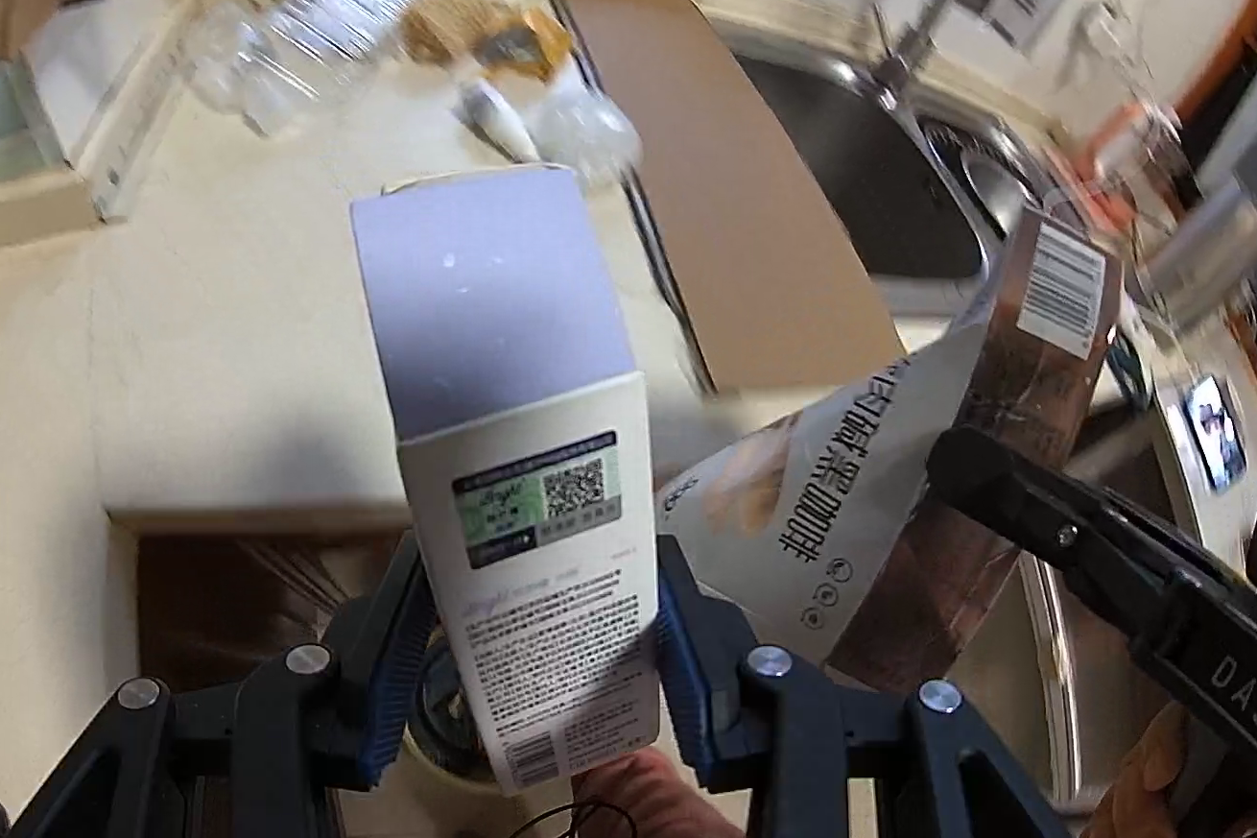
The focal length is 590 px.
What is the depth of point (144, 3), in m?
0.299
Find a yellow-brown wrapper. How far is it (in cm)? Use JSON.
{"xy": [501, 32], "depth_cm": 39.1}
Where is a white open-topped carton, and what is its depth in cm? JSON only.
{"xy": [520, 440], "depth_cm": 7.2}
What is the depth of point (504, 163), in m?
0.362
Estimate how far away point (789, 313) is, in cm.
34.1
